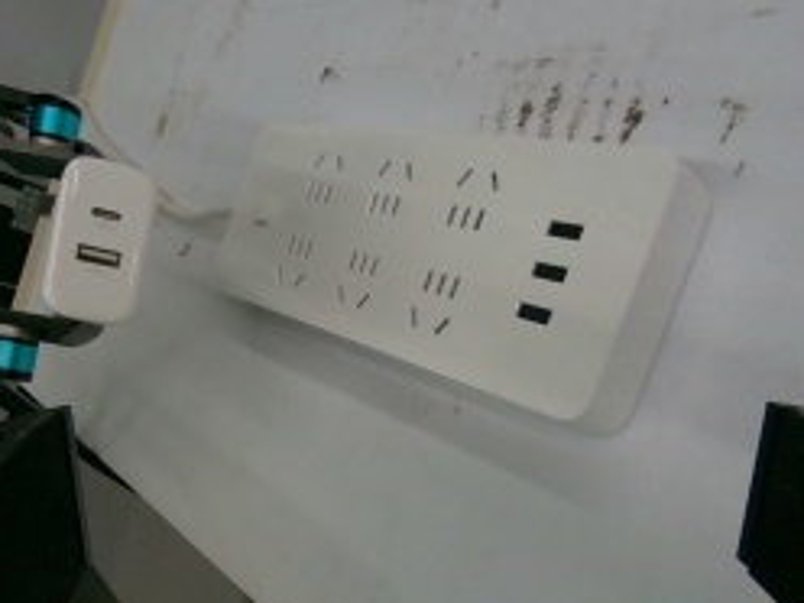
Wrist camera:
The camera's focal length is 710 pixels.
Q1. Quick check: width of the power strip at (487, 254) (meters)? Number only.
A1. 0.083

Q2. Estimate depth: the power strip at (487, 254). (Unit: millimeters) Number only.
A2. 241

